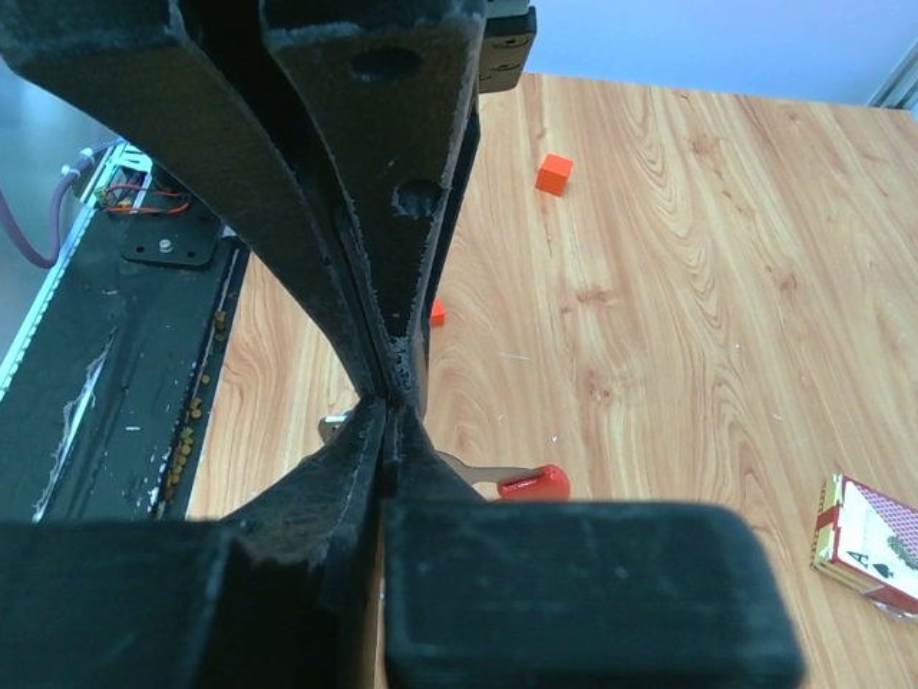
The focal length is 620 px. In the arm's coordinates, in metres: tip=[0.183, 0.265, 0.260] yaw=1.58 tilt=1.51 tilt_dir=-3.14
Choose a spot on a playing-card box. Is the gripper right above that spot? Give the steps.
Playing-card box: pixel (890, 551)
Where the gripper would land: (388, 415)
Gap right in the picture: about 0.332 m
Gap up in the picture: about 0.047 m, after correcting for the viewing angle (in raw pixels, the point is below the landing spot)
Picture right, in the arm's axes = (cos(yaw), sin(yaw)) = (cos(1.58), sin(1.58)) = (-0.009, 1.000)
Picture up, in the arm's axes = (-sin(yaw), cos(yaw)) = (-1.000, -0.009)
Move = gap right * picture right + gap up * picture up = 0.332 * (-0.009, 1.000) + 0.047 * (-1.000, -0.009) = (-0.050, 0.332) m
Goal = tip + move = (0.183, 0.265) + (-0.050, 0.332) = (0.133, 0.597) m
Length of the move = sqrt((-0.050)^2 + 0.332^2) = 0.336 m
Lined up (within 0.02 m)? 0.336 >= 0.02, so no
